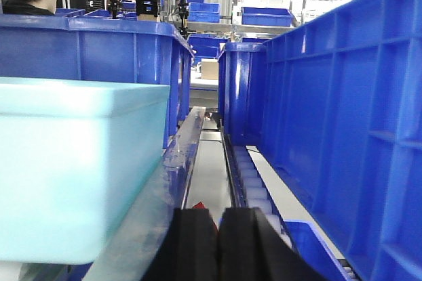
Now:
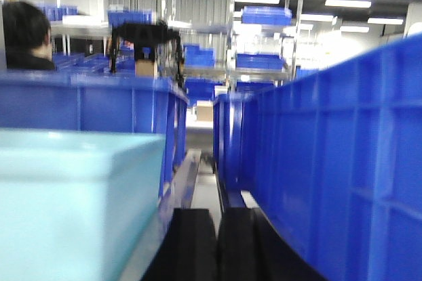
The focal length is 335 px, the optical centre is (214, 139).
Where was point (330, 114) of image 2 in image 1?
[348, 55]
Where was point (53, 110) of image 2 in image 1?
[53, 57]
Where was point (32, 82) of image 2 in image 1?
[27, 25]
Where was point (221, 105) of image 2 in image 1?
[227, 56]
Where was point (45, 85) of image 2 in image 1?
[42, 30]
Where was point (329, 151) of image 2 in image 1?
[345, 95]
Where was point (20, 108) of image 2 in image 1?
[18, 54]
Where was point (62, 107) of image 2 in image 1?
[61, 53]
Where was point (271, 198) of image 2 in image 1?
[278, 150]
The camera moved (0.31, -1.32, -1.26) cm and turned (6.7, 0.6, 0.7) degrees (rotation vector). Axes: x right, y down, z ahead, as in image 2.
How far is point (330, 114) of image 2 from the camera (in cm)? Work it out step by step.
Match in image 1: (348, 55)
Lens distortion: small
Without the rotation = (348, 55) rotated by (-6.7, -0.6, -0.7) degrees = (340, 94)
Shift in y = 94 - 114 = -20 px
Pixels from centre = 94 - 139 = -45 px
Depth = (focal length * move down - pixels from centre * move ahead) / shift = (335 * (-1.32) - (-45) * (-1.26)) / (-20) = (-442.2 - 56.7) / (-20) = -498.9 / (-20) = 24.9 cm
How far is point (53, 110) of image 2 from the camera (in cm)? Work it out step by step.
Match in image 1: (53, 57)
Lens distortion: small
Without the rotation = (53, 57) rotated by (-6.7, -0.6, -0.7) degrees = (51, 99)
Shift in y = 99 - 110 = -11 px
Pixels from centre = 99 - 139 = -40 px
Depth = (focal length * move down - pixels from centre * move ahead) / shift = (335 * (-1.32) - (-40) * (-1.26)) / (-11) = (-442.2 - 50.4) / (-11) = -492.6 / (-11) = 44.8 cm
